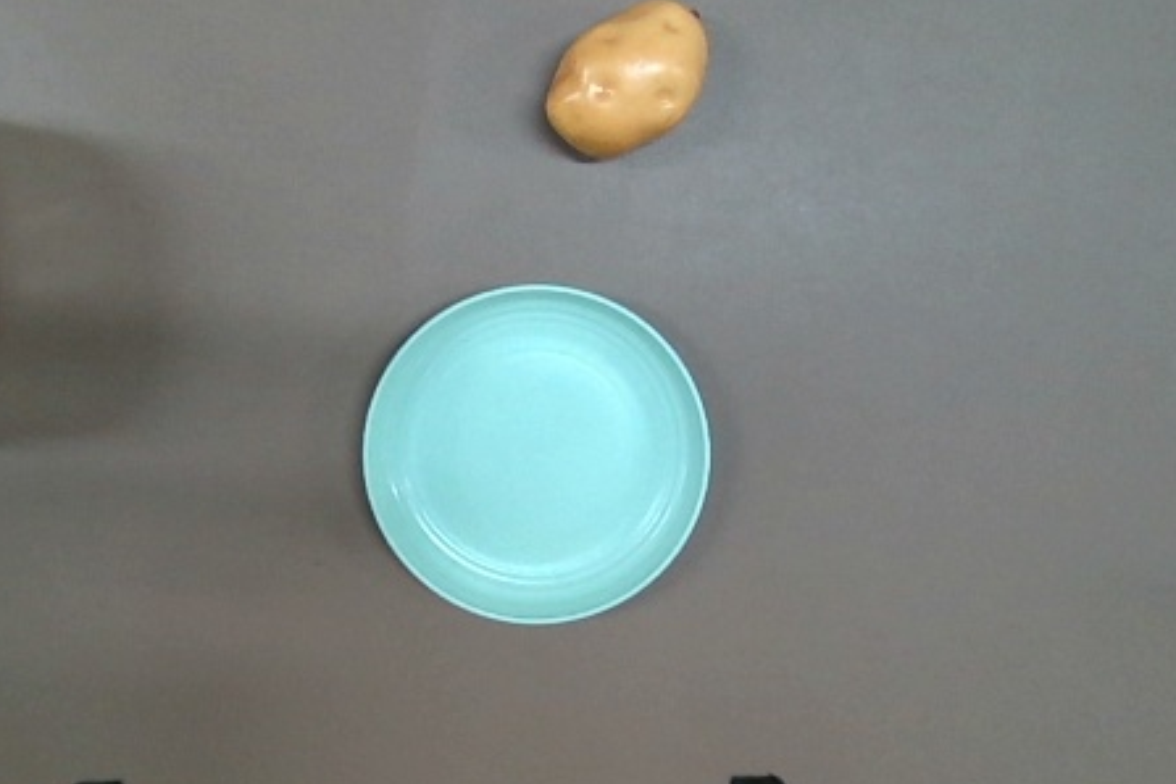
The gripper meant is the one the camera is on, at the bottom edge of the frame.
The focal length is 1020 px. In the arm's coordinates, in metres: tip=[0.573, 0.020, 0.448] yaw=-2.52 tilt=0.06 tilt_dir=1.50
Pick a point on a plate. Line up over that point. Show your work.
Plate: pixel (535, 432)
Going straight down, the gripper lands at: (519, 379)
Error right in the image ≈ 0.008 m
Error up in the image ≈ -0.032 m
Image right, in the arm's axes = (cos(yaw), sin(yaw)) = (cos(-2.52), sin(-2.52)) = (-0.813, -0.582)
Image up, in the arm's axes = (-sin(yaw), cos(yaw)) = (0.582, -0.813)
Move = error right × image right + error up × image up = 0.008 × (-0.813, -0.582) + (-0.032) × (0.582, -0.813) = (-0.025, 0.021) m
Target = tip + move = (0.573, 0.020) + (-0.025, 0.021) = (0.548, 0.041) m
Length of the move = √((-0.025)² + 0.021²) = 0.033 m
Lined up before moving (within 0.02 m)? 0.033 ≥ 0.02, so no
